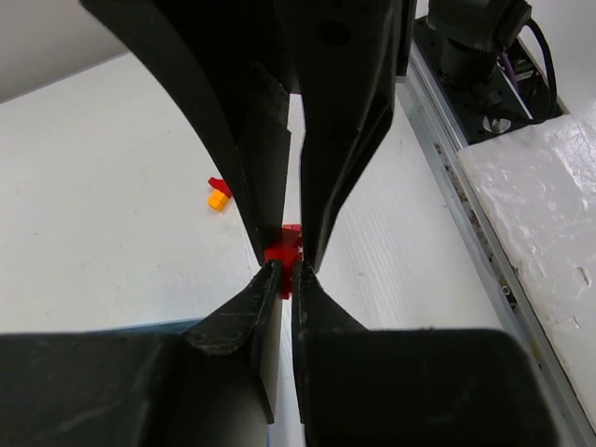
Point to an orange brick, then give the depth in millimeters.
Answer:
(218, 199), 449 millimeters

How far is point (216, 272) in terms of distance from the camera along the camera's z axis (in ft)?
1.424

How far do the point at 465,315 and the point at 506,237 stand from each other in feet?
0.312

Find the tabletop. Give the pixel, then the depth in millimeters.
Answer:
(112, 186), 502 millimeters

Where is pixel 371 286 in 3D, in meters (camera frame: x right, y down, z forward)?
(0.076, 0.062, 0.395)

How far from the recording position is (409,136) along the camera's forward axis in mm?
444

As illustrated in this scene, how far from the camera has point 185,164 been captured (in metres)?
0.491

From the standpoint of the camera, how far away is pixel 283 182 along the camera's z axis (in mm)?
158

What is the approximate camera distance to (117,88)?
1.831 feet

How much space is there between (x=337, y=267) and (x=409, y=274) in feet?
0.255

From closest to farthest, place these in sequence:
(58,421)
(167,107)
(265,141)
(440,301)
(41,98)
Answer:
1. (58,421)
2. (265,141)
3. (440,301)
4. (167,107)
5. (41,98)

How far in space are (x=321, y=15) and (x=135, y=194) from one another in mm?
478

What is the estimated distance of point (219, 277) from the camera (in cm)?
43.1

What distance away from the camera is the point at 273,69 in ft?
0.406

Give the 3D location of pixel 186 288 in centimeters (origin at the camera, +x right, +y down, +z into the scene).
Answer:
(-13.6, 7.1, 43.5)

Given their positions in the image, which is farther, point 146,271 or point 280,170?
point 146,271

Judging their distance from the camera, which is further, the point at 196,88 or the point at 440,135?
the point at 440,135

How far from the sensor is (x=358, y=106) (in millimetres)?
94

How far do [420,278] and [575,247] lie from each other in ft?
0.515
